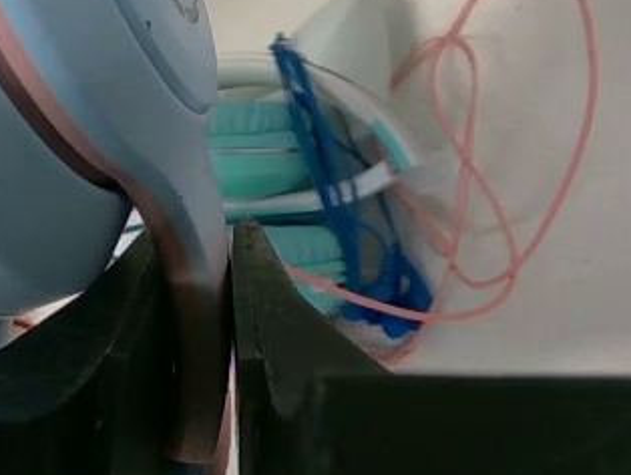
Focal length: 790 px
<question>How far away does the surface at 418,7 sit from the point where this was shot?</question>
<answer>13.0 inches</answer>
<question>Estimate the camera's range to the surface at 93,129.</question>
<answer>3.7 inches</answer>
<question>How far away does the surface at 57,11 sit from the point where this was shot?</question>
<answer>3.4 inches</answer>
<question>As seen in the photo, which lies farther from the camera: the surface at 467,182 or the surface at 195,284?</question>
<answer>The surface at 467,182</answer>
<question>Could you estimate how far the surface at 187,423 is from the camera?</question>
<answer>4.8 inches</answer>
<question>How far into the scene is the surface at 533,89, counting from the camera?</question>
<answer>12.3 inches</answer>
